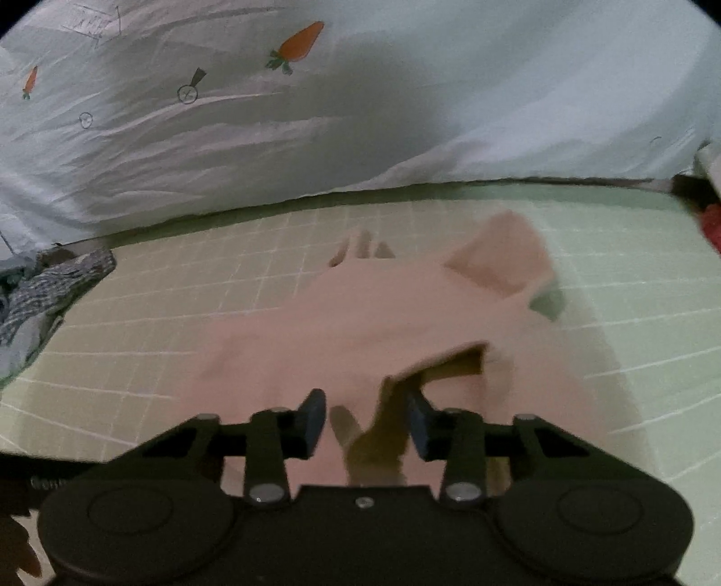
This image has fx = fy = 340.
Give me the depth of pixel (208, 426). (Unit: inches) 3.1 inches
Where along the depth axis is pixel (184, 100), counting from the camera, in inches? 10.2 inches
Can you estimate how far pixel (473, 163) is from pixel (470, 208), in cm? 5.7 centimeters
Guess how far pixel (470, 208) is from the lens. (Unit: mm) 375 millimeters
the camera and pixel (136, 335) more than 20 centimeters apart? yes
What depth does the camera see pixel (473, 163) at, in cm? 34.1 centimeters
